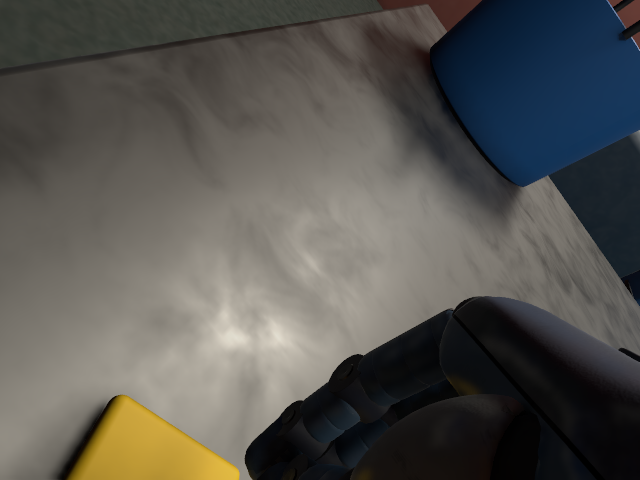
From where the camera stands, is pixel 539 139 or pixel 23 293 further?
pixel 539 139

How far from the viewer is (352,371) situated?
0.136 metres

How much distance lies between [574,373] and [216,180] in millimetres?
241

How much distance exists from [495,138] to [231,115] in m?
0.512

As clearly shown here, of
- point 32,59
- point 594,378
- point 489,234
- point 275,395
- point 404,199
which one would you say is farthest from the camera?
point 32,59

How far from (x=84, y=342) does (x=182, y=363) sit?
0.137 feet

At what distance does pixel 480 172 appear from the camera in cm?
71.4

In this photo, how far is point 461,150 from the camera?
0.698 m

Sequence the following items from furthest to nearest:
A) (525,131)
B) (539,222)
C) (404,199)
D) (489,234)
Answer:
(539,222), (525,131), (489,234), (404,199)

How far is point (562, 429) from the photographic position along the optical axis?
0.067 meters

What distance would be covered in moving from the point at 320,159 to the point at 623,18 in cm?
439.1

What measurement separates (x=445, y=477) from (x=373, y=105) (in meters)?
0.492

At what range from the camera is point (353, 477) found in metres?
0.095

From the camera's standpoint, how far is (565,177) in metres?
1.344

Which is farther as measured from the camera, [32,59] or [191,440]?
[32,59]

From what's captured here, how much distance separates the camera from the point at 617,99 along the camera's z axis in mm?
662

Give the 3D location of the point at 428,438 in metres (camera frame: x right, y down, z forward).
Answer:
(0.017, 0.031, 0.080)

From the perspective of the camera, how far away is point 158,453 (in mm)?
179

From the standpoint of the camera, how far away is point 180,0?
2037 mm

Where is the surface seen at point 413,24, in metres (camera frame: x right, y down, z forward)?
(0.159, -0.367, 0.862)

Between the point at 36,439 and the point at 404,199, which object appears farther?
the point at 404,199

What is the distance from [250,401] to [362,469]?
0.486 feet

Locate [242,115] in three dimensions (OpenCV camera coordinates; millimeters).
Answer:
(-52, -84, 341)
